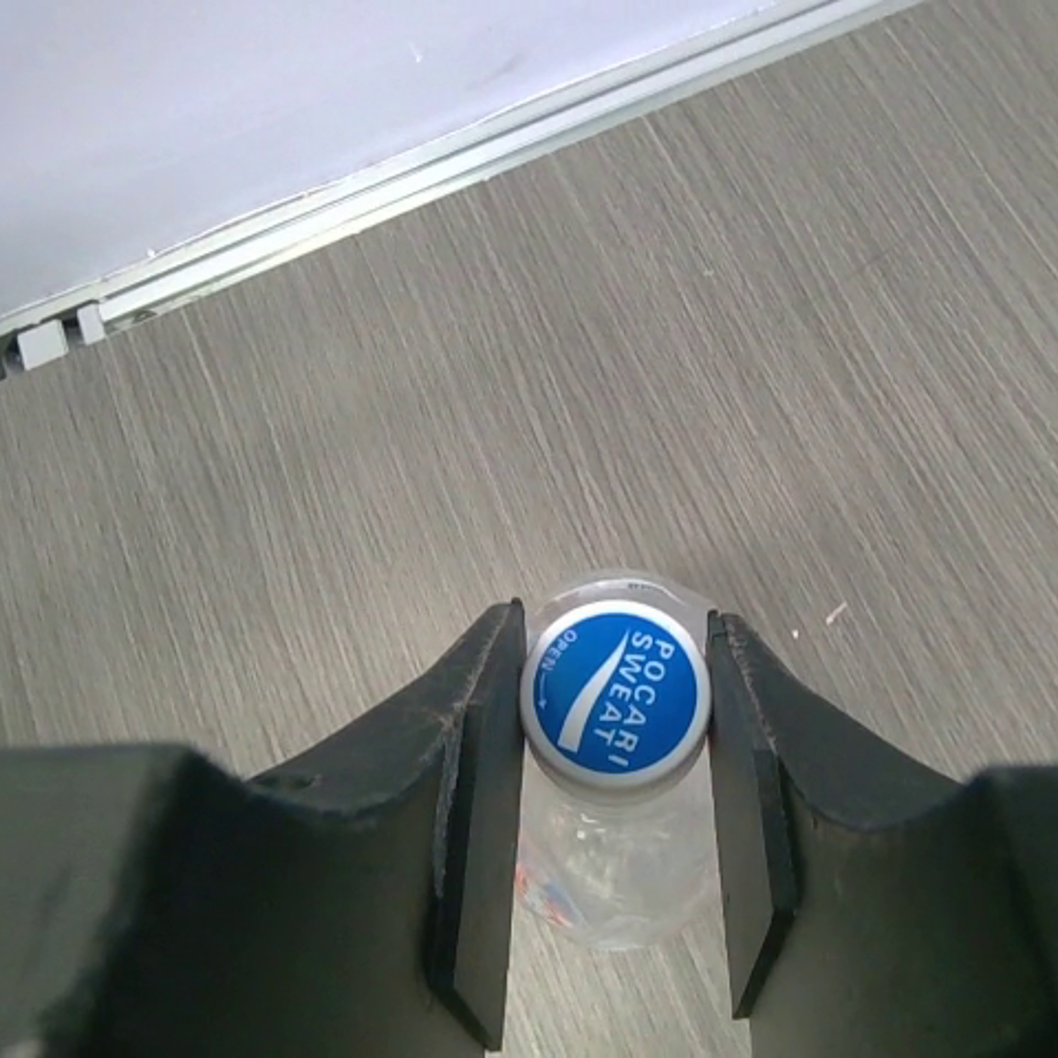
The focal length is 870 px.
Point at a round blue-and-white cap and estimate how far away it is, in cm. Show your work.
Location: (618, 673)
Endpoints: (614, 600), (614, 792)
Span in the image = 792 - 600 = 192 px
True span ~ 2.9 cm
Distance = focal length * true span / span in the image = 870 * 2.9 / 192 = 13.1 cm
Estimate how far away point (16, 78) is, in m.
0.34
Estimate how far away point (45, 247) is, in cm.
40.8
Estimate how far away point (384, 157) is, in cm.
42.6
